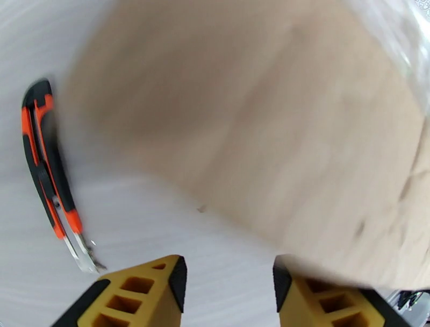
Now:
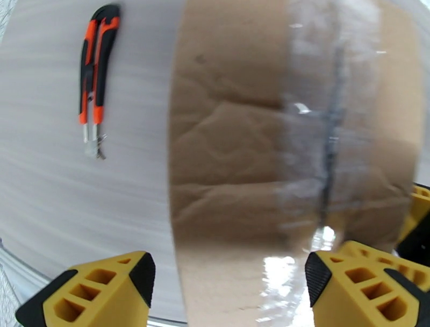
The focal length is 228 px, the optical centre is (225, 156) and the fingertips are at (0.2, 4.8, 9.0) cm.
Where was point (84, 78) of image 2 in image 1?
[40, 183]
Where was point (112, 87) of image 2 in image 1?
[75, 182]
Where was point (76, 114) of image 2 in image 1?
[50, 229]
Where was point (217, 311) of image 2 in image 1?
out of view
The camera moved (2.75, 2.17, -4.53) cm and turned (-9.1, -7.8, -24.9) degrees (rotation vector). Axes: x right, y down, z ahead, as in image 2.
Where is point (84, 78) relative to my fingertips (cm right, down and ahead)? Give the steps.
Same point in image 1: (40, 183)
Lens distortion: too large to triangulate
Depth by eye: about 20.6 cm
Right of the camera: about -16.1 cm
Down from the camera: about -8.8 cm
From the fingertips = (right, down, depth) - fingertips = (-16.1, -8.8, 20.6) - (0.2, 4.8, 9.0) = (-16.3, -13.6, 11.6) cm
Between the fingers? no
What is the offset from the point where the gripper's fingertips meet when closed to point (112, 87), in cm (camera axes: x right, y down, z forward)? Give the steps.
Same point in image 1: (75, 182)
Lens distortion: too large to triangulate
Depth by eye: about 22.4 cm
Right of the camera: about -12.9 cm
Down from the camera: about -7.8 cm
From the fingertips = (right, down, depth) - fingertips = (-12.9, -7.8, 22.4) - (0.2, 4.8, 9.0) = (-13.1, -12.6, 13.4) cm
Between the fingers? no
